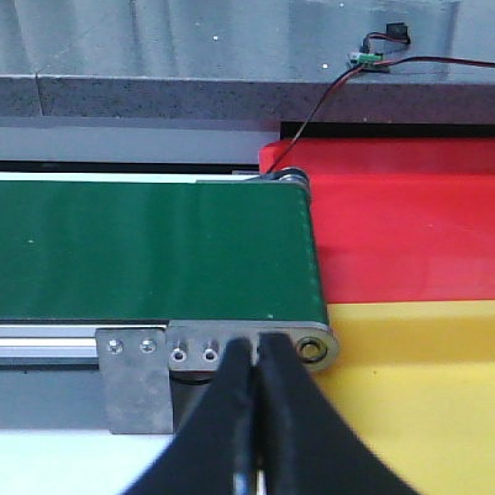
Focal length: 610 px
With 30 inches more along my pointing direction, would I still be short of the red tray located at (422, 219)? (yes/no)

no

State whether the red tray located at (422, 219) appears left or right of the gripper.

right

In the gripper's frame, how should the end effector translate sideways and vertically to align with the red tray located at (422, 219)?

5.5 inches to the right and 4.4 inches down

